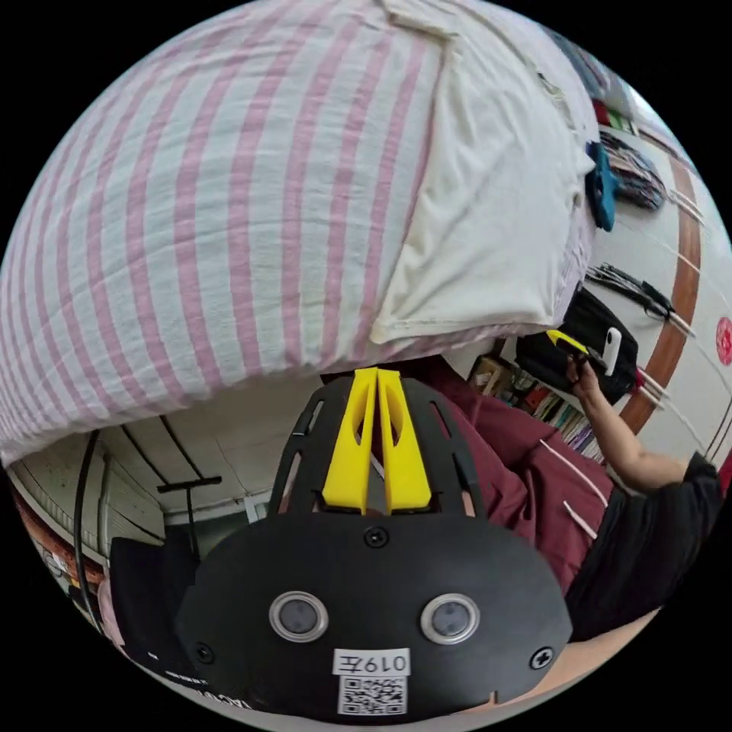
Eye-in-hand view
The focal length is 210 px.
the spot at (273, 196) depth (from camera) (cm)	11.2
the spot at (234, 278) depth from viewpoint (cm)	12.8
depth reading for the spot at (240, 521) (cm)	102.5
the spot at (314, 523) z distance from camera (cm)	4.9
